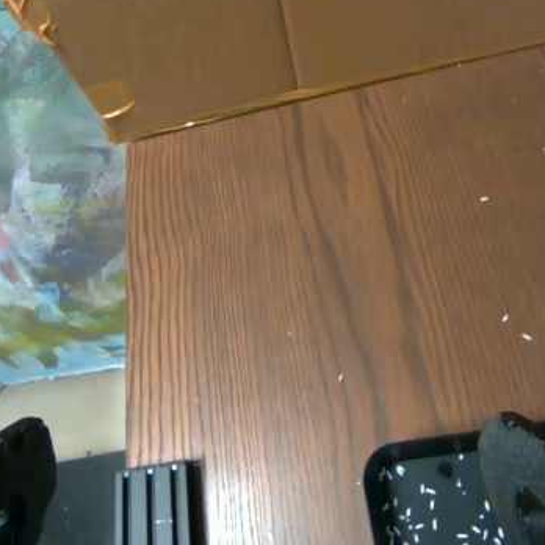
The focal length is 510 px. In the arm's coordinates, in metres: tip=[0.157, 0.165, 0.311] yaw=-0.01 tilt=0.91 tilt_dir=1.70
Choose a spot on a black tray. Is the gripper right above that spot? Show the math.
Black tray: pixel (450, 516)
Spot straight below the gripper: (335, 491)
Offset right in the picture ≈ 0.081 m
Offset up in the picture ≈ -0.016 m
Picture right, in the arm's axes = (cos(yaw), sin(yaw)) = (cos(-0.01), sin(-0.01)) = (1.000, -0.010)
Picture up, in the arm's axes = (-sin(yaw), cos(yaw)) = (0.010, 1.000)
Move = offset right × picture right + offset up × picture up = 0.081 × (1.000, -0.010) + (-0.016) × (0.010, 1.000) = (0.081, -0.017) m
New position = tip + move = (0.157, 0.165) + (0.081, -0.017) = (0.238, 0.148) m
Length of the move = √(0.081² + (-0.017)²) = 0.083 m
Lined up (within 0.02 m)? 0.083 ≥ 0.02, so no
